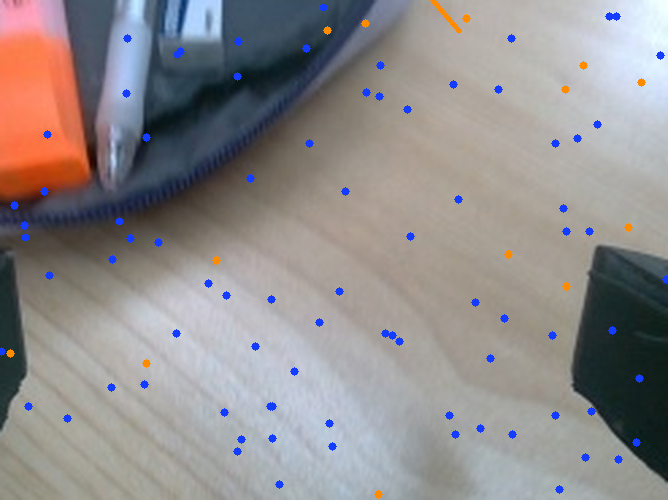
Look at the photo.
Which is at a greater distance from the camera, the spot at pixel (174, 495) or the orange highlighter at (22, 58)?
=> orange highlighter at (22, 58)
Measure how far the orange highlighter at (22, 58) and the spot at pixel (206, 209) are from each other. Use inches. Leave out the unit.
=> 2.4
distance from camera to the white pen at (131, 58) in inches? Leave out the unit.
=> 6.0
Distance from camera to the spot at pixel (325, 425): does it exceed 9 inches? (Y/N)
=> N
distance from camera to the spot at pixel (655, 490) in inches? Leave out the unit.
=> 5.3
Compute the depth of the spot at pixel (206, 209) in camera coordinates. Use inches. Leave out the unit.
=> 6.0
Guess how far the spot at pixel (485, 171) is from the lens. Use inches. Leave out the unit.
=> 6.8
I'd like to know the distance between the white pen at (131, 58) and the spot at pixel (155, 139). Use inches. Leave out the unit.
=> 0.9
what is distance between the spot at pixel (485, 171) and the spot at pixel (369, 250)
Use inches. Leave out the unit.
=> 1.7
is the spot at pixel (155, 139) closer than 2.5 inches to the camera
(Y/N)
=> N
